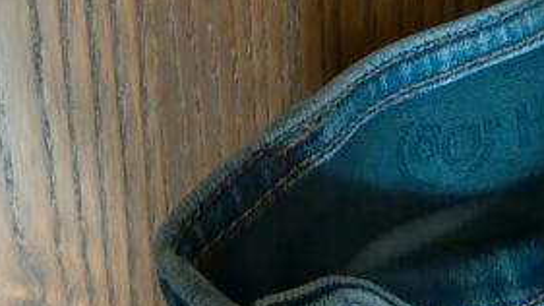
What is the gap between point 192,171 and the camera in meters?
0.162

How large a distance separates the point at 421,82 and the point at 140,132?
2.71 inches

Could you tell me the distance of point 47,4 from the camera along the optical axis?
0.140 meters

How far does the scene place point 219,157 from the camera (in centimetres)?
16.1

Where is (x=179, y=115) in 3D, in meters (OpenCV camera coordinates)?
(-0.023, -0.009, 0.156)

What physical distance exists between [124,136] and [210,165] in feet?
0.075

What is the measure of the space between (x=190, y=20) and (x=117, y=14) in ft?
0.056

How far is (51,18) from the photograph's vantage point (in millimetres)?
142

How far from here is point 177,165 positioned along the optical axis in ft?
0.527

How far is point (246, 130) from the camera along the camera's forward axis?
0.524 feet

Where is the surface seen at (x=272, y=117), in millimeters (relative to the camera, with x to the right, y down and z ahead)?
(0, -9, 159)

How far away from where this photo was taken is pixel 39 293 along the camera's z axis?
16.8cm

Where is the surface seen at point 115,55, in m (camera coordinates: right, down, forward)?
(-0.037, -0.023, 0.147)

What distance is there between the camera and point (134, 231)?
16.5 cm

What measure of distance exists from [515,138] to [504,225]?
2.2 cm

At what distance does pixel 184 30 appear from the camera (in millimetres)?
148

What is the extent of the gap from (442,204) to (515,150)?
0.90 inches

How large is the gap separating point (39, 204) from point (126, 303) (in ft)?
0.122
